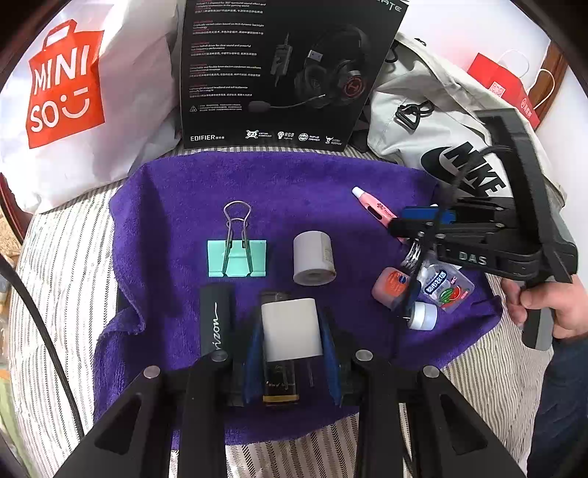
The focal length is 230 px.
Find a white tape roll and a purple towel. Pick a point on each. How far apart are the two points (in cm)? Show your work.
White tape roll: pixel (313, 251), depth ≈ 15.4 cm
Purple towel: pixel (166, 211), depth ≈ 16.5 cm
Gap across the image ≈ 12.4 cm
Depth gap = 16.5 - 15.4 = 1.1 cm
Total distance = sqrt(gap across the image^2 + depth gap^2) = sqrt(12.4^2 + 1.1^2) = 12.4 cm
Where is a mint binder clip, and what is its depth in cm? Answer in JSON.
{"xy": [231, 257], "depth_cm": 15.3}
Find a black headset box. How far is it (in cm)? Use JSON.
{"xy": [286, 73], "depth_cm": 17.2}
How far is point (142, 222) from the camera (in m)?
0.136
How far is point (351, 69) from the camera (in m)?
0.173
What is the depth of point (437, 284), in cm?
17.0
